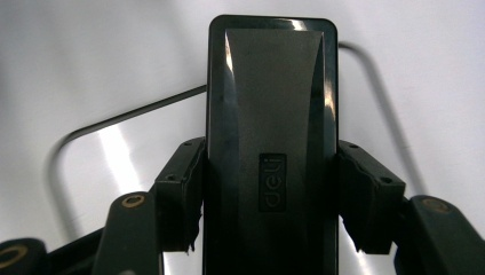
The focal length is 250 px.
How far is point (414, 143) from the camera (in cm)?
13.1
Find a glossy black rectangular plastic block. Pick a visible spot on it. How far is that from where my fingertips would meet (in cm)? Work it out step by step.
Where the fingertips would meet: pixel (261, 151), depth ~ 11.2 cm
Glossy black rectangular plastic block: pixel (270, 203), depth ~ 7.7 cm
Forward = object depth - fingertip depth = 7.7 - 11.2 = -3.5 cm
Right of the fingertips ~ 0.0 cm
Down from the fingertips ~ 1.4 cm
Total distance = sqrt(forward**2 + right**2 + down**2) = sqrt((-3.5)**2 + 0.0**2 + 1.4**2) = 3.8 cm
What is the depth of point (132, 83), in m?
0.120
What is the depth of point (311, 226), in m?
0.077
